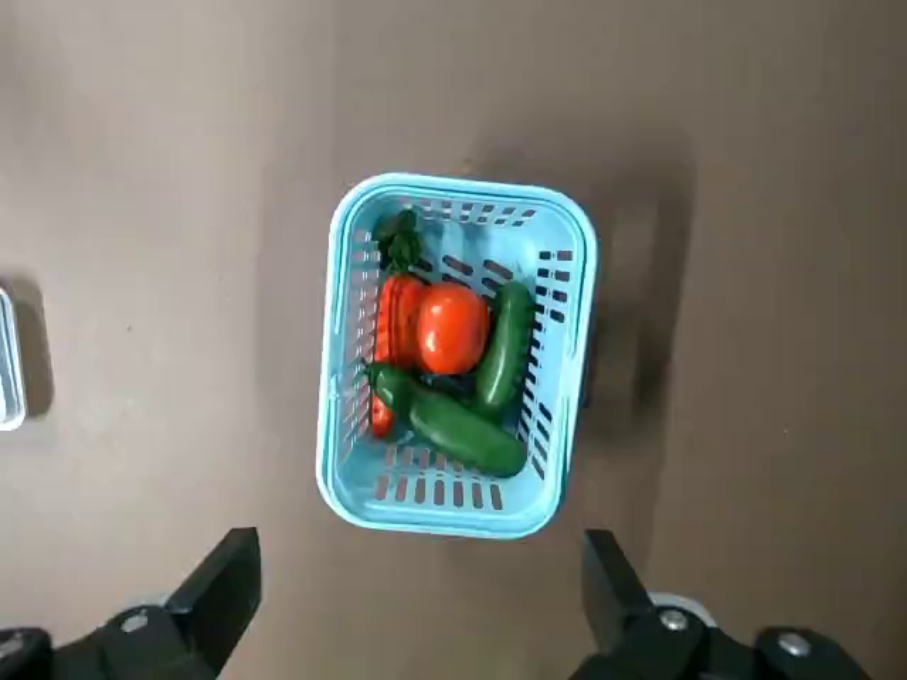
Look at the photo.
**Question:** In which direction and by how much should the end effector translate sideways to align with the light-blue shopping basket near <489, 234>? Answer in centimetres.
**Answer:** I'd say 4.1 cm right.

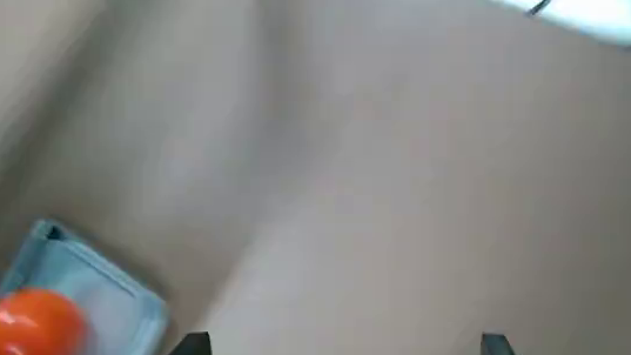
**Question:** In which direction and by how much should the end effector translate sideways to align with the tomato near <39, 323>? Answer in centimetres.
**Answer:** I'd say 26.4 cm left.

